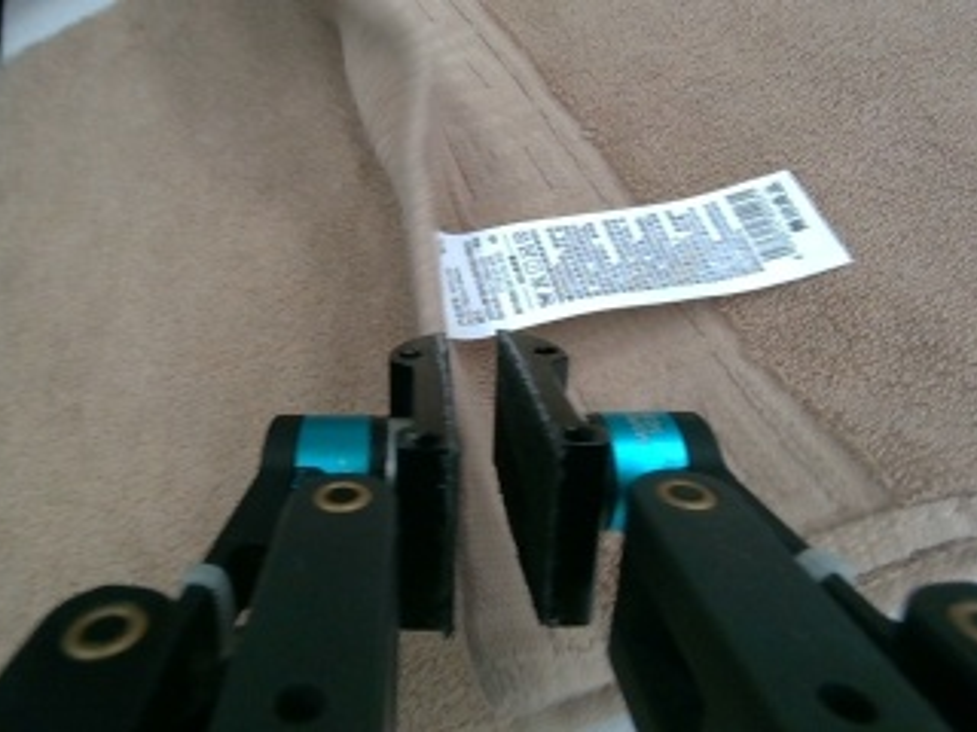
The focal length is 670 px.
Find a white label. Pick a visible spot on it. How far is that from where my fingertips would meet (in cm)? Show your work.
Where the fingertips would meet: at (454, 404), depth ≈ 11.2 cm
White label: at (642, 254), depth ≈ 17.8 cm
Forward = object depth − fingertip depth = 17.8 − 11.2 = 6.6 cm
Right of the fingertips ≈ 5.6 cm
Down from the fingertips ≈ -3.6 cm
Total distance = √(forward² + right² + down²) = √(6.6² + 5.6² + (-3.6)²) = 9.4 cm
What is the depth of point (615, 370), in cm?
15.4
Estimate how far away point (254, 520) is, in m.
0.07
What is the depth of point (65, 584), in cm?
17.3
